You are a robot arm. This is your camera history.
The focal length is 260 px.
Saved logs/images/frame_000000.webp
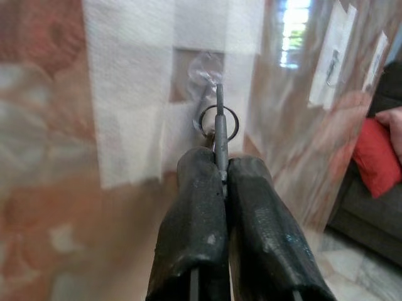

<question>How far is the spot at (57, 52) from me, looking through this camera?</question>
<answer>0.071m.</answer>
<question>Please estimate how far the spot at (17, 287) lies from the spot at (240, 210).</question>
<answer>0.081m.</answer>
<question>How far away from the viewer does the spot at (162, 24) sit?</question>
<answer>0.093m.</answer>
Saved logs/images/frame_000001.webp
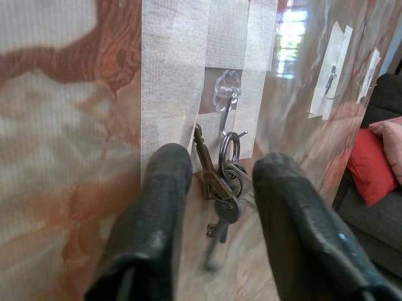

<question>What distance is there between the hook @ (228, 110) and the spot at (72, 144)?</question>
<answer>0.084m.</answer>
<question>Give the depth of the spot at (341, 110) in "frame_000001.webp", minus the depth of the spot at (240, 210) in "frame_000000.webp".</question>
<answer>0.322m.</answer>
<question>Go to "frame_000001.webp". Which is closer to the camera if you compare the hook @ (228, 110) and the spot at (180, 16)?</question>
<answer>The spot at (180, 16).</answer>
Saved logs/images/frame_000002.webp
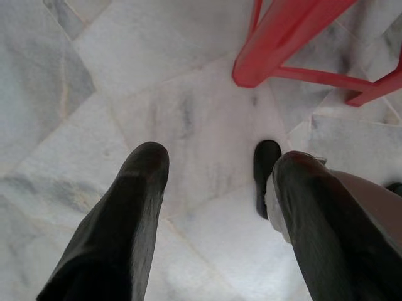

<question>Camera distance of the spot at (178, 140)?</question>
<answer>0.643m.</answer>
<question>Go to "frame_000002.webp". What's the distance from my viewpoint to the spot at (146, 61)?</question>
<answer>0.635m.</answer>
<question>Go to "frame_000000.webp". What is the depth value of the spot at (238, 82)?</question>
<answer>0.140m.</answer>
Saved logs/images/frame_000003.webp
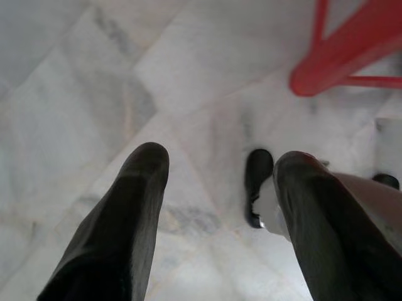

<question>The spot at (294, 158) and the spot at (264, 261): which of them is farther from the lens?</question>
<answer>The spot at (264, 261).</answer>
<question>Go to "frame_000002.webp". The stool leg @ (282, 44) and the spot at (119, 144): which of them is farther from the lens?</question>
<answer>The spot at (119, 144).</answer>
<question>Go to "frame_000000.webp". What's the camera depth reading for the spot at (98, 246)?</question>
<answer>0.105m.</answer>
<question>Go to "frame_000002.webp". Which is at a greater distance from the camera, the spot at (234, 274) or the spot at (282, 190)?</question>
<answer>The spot at (234, 274).</answer>
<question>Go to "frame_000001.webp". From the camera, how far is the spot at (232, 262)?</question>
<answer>0.226m.</answer>
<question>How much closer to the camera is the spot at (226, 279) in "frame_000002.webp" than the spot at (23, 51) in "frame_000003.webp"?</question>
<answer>0.111m.</answer>
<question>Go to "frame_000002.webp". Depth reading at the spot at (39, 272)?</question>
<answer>0.668m.</answer>
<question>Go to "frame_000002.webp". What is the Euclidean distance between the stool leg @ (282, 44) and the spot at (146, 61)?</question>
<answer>0.365m.</answer>
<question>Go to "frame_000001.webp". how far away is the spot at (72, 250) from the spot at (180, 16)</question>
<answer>0.099m.</answer>
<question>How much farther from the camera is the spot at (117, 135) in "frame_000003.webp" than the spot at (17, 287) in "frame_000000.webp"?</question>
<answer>0.597m.</answer>
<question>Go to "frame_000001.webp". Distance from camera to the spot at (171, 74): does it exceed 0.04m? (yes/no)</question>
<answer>Yes.</answer>
